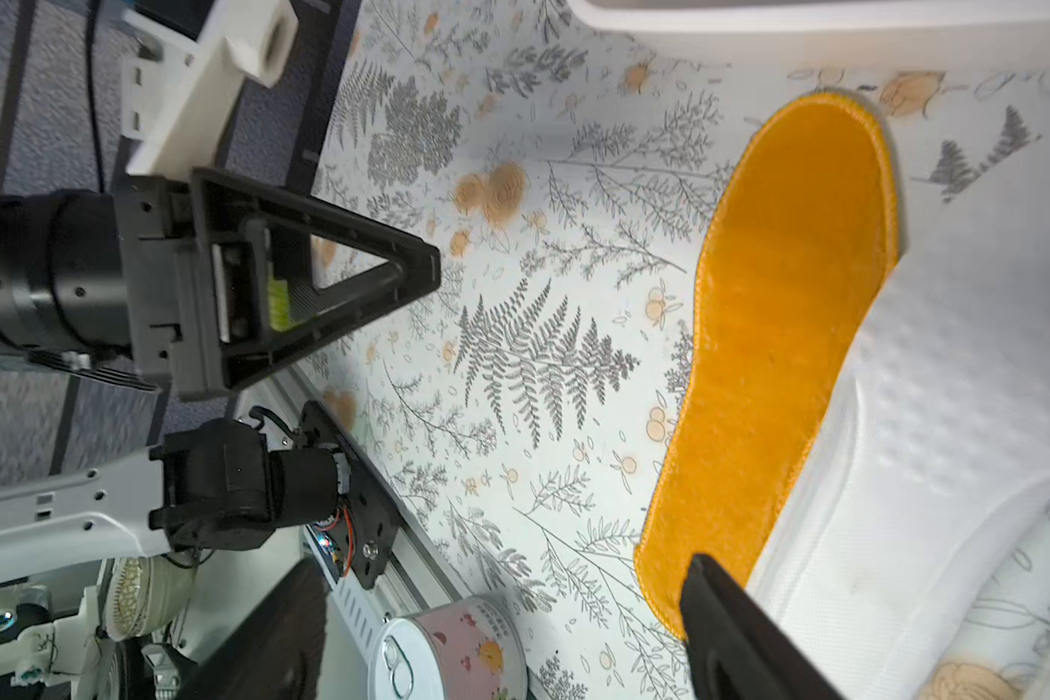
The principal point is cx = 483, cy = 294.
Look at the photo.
Find the fuzzy orange foot-shaped insole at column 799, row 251 in the camera frame (x right, y down, z forward) and report its coordinates in cm.
(13.3, -1.9, 22.2)
